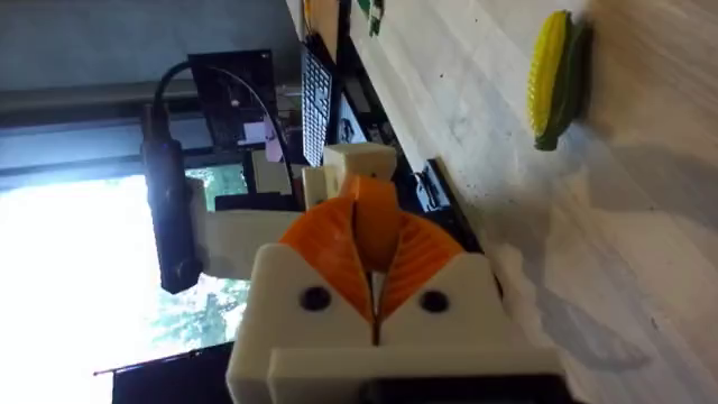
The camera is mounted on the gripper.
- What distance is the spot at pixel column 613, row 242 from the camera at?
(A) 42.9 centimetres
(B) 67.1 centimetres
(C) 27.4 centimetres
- C
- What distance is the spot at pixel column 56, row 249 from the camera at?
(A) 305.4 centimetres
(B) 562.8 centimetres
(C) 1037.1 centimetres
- A
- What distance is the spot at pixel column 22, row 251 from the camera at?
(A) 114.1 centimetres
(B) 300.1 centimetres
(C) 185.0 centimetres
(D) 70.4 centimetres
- B
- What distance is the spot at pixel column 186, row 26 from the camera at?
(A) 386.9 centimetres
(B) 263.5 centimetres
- B
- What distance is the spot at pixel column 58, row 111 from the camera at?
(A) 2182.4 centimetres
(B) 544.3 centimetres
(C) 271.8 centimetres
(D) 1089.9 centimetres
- C
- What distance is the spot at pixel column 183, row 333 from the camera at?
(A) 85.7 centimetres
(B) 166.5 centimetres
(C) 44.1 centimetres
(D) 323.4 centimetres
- D
